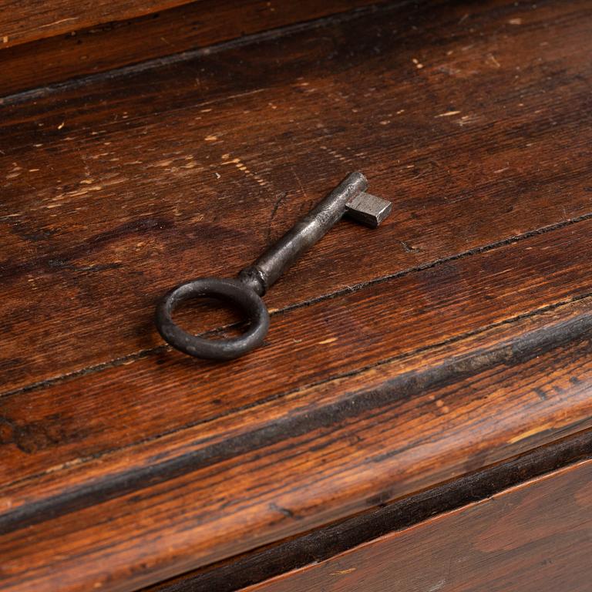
Query: How wide is the key shaft where the fingers would close on it (cm)? Answer in JSON.
Result: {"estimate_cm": 0.9}
Query: Can I get the width of the rectangular key bit at (368,209) (cm)? Answer in JSON.
Result: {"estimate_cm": 1.1}
Query: Ignore everything else; how wide is the key ring loop (cm)? Answer in JSON.
Result: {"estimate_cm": 3.4}
Query: how far away is the rectangular key bit at (368,209) from the camera in this shot
Answer in cm. Answer in JSON.
Result: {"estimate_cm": 44.7}
Query: Say how far the rectangular key bit at (368,209) is from the key shaft at (301,236). Answer in cm. Answer in JSON.
Result: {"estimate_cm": 2.8}
Query: how far away is the key shaft from the camera in this shot
Answer in cm. Answer in JSON.
Result: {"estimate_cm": 43.4}
